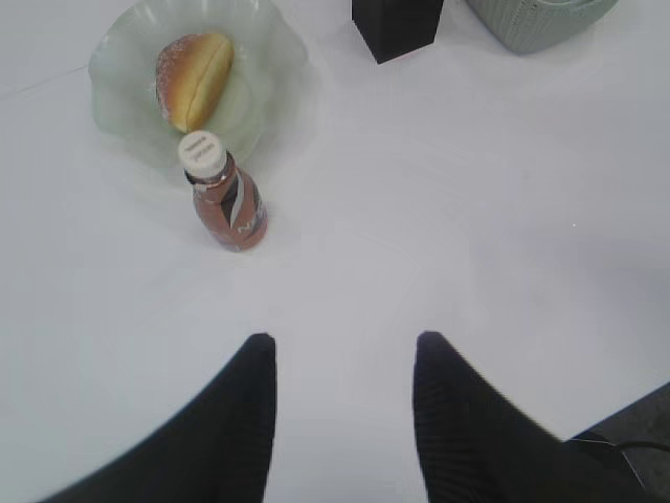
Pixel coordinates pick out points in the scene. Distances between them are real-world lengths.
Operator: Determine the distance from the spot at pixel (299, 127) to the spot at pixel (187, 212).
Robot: roughly 149 millimetres
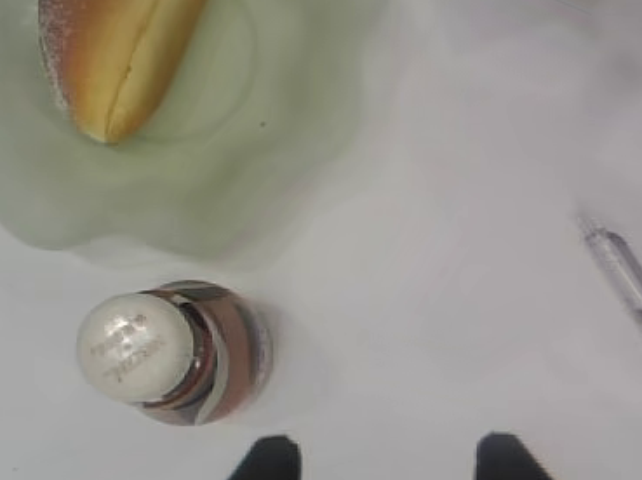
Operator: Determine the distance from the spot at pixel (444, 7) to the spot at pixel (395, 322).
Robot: roughly 162 millimetres
